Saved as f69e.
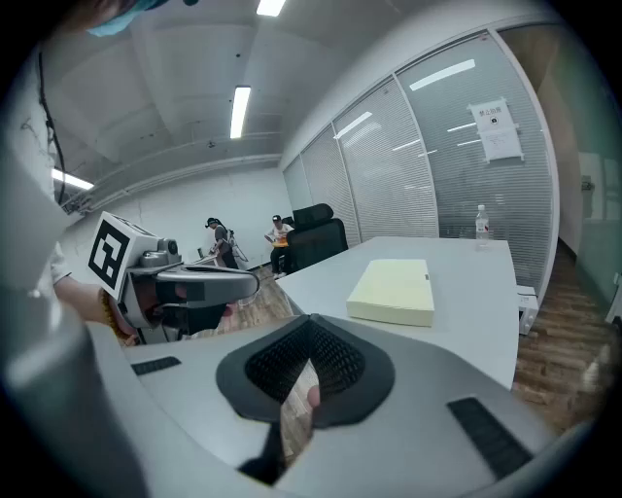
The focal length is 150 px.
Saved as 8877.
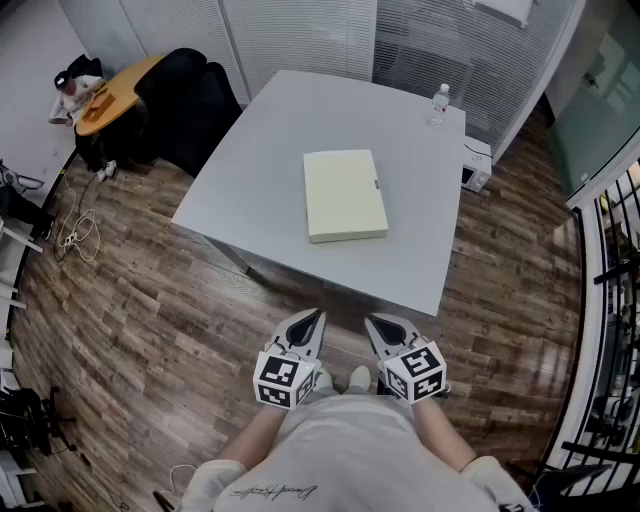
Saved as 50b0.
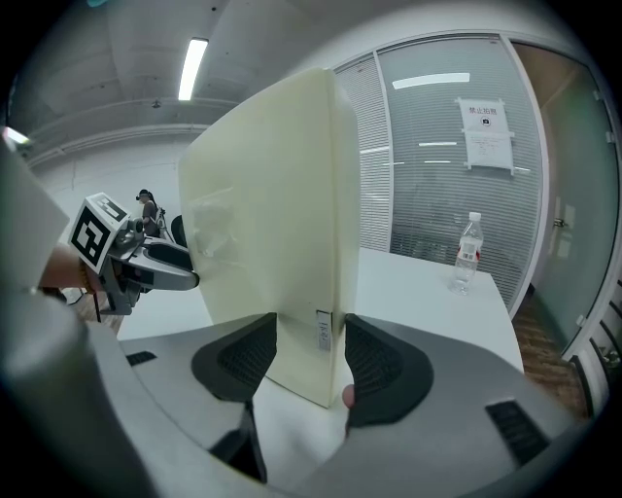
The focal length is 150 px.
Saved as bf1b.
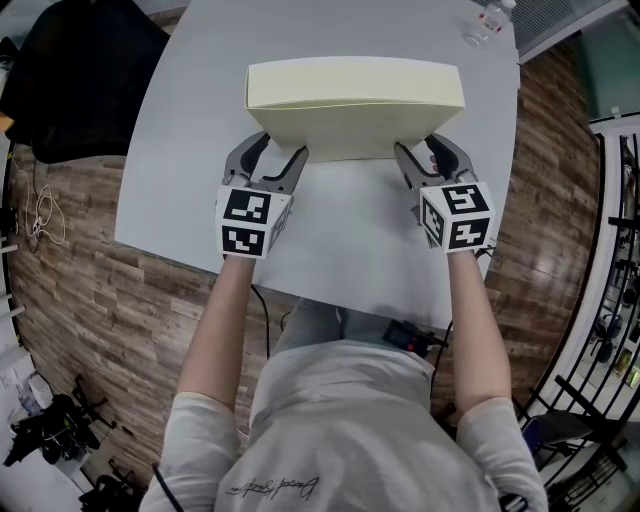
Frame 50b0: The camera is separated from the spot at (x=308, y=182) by 8 cm.
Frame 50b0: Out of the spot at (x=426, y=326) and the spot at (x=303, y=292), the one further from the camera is the spot at (x=426, y=326).
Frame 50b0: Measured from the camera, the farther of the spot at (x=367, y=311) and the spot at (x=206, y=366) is the spot at (x=367, y=311).
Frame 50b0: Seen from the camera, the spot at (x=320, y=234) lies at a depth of 8 cm.
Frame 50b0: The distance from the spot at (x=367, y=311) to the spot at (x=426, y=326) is 13 cm.
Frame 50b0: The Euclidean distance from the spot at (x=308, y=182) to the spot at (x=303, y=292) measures 7 cm.
